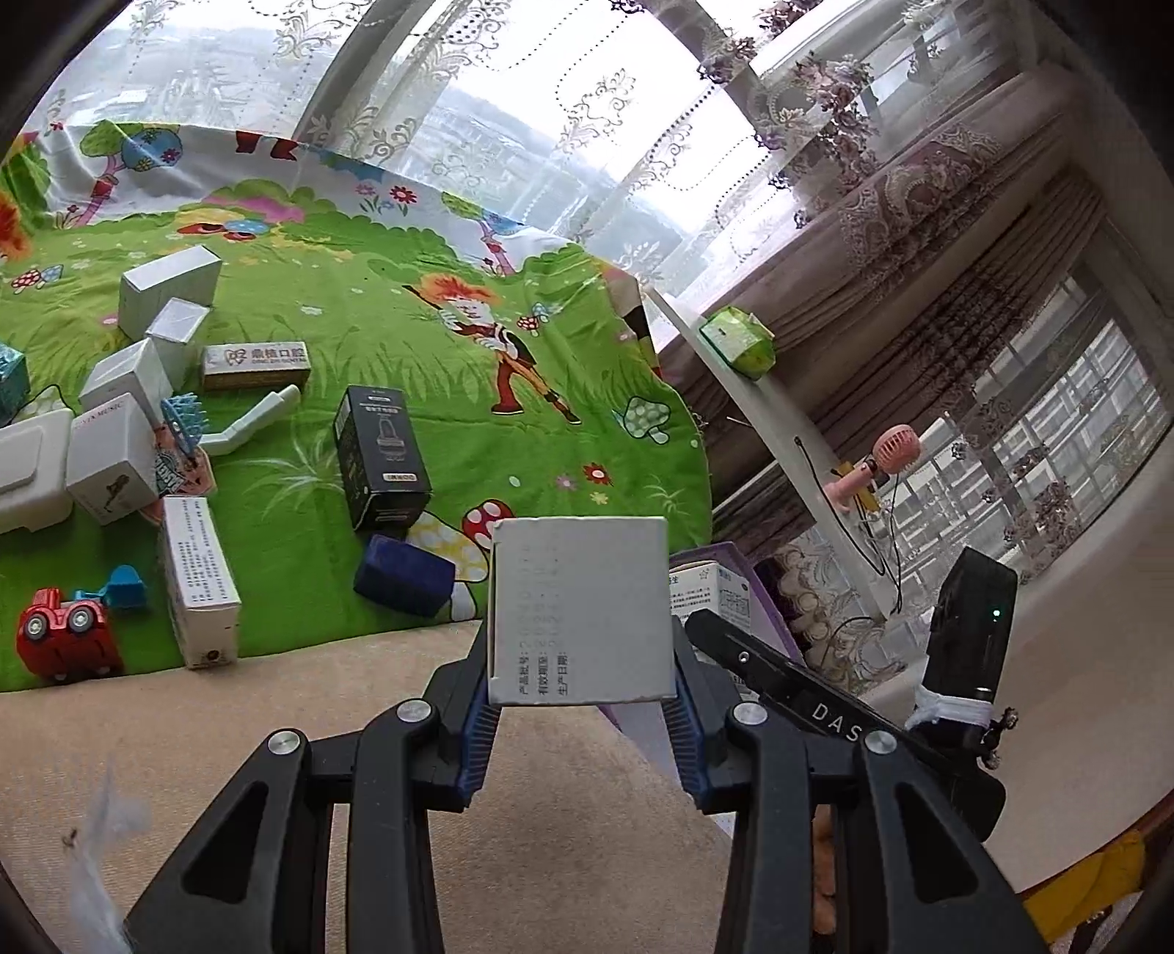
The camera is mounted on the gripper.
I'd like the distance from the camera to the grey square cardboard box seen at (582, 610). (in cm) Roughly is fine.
Depth: 9 centimetres.
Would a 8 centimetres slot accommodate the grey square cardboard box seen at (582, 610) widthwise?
yes
